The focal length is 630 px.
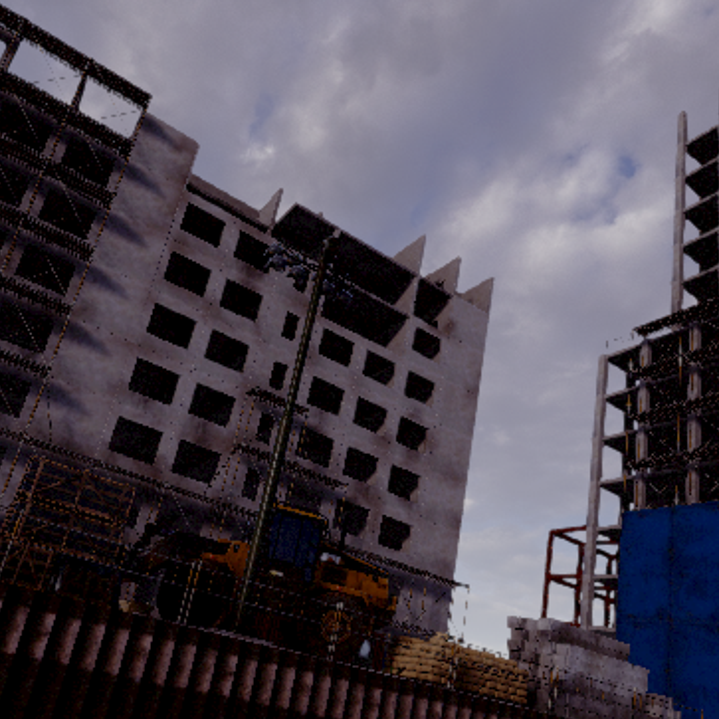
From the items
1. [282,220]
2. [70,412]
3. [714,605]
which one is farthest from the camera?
[282,220]

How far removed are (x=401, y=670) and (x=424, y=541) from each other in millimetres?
29611

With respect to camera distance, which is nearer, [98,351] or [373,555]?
[98,351]

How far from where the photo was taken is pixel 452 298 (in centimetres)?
5687

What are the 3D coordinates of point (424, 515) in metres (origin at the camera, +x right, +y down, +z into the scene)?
(4.81, 12.07, 47.66)

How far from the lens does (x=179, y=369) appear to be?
39.9 metres

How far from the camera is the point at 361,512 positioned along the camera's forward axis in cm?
4660

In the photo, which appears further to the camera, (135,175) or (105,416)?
(135,175)

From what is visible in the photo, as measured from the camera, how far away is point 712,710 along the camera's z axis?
37363mm

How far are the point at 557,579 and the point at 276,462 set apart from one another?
45.9 meters

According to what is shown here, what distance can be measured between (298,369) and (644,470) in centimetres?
4247

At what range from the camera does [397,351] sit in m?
52.4

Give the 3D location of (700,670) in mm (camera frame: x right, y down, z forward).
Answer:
(20969, 19413, 38962)

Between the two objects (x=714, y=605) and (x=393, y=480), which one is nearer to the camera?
(x=714, y=605)

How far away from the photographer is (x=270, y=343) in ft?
146

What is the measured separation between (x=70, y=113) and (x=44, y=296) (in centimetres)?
1238

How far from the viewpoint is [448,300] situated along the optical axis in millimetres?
57200

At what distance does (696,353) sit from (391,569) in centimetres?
2798

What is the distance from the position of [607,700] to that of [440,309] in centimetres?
4090

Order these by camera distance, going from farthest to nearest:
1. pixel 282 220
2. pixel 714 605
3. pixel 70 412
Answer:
pixel 282 220, pixel 714 605, pixel 70 412

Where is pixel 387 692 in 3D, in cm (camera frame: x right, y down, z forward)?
(68, 831, 1483)

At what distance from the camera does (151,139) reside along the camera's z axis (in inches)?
1740

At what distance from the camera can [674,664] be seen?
132 feet
